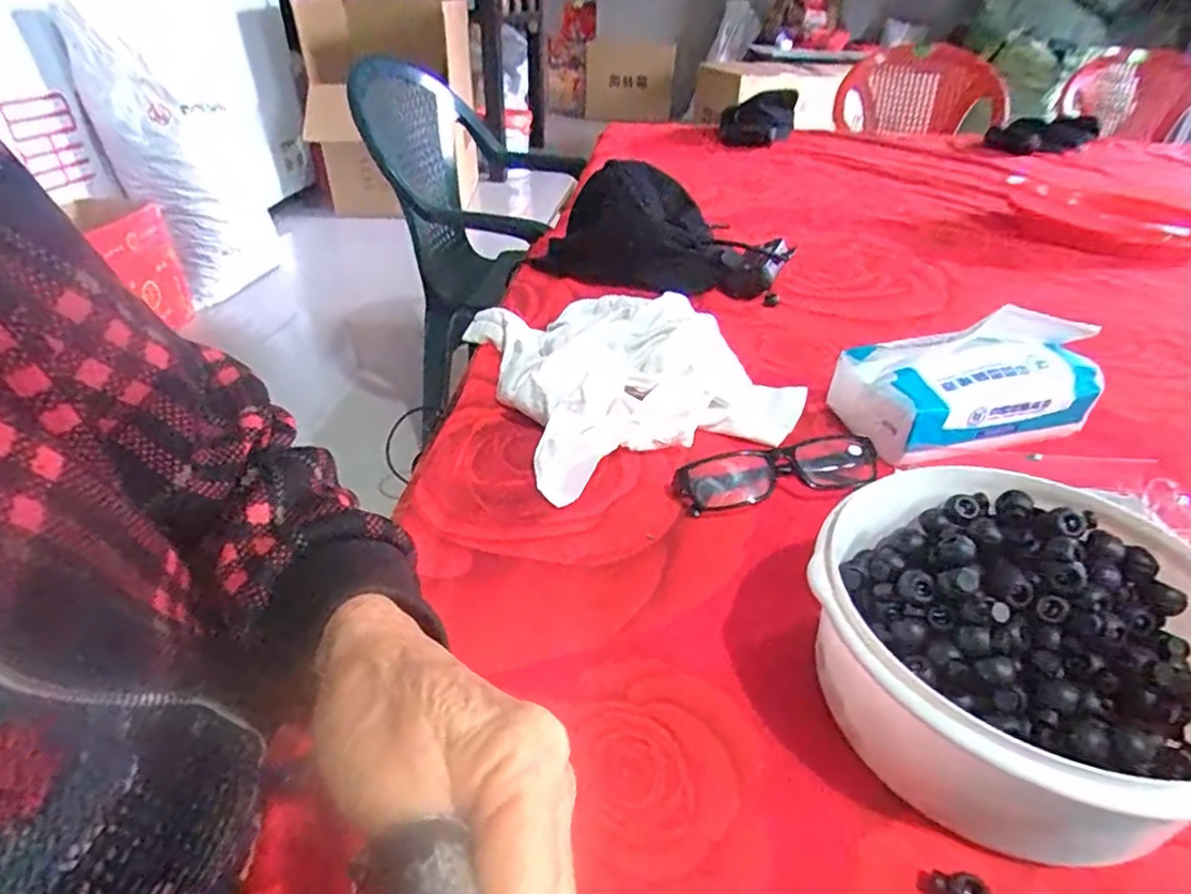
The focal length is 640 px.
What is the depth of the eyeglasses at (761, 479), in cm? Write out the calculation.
Endpoints: (672, 491), (876, 455)
Actual span ~ 13.7 cm
Span in pixels = sqrt((876 - 672)**2 + (491 - 455)**2) = 207 px
Depth = focal length * actual span / span in pixels = 640 * 13.7 / 207 = 42.4 cm
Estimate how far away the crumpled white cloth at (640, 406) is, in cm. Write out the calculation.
Endpoints: (532, 469), (808, 390)
Actual span ~ 23.6 cm
Span in pixels = sqrt((808 - 532)**2 + (469 - 390)**2) = 287 px
Depth = focal length * actual span / span in pixels = 640 * 23.6 / 287 = 52.6 cm
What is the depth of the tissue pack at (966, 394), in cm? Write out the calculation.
Endpoints: (831, 410), (1095, 363)
Actual span ~ 19.6 cm
Span in pixels = sqrt((1095 - 831)**2 + (410 - 363)**2) = 268 px
Depth = focal length * actual span / span in pixels = 640 * 19.6 / 268 = 46.8 cm
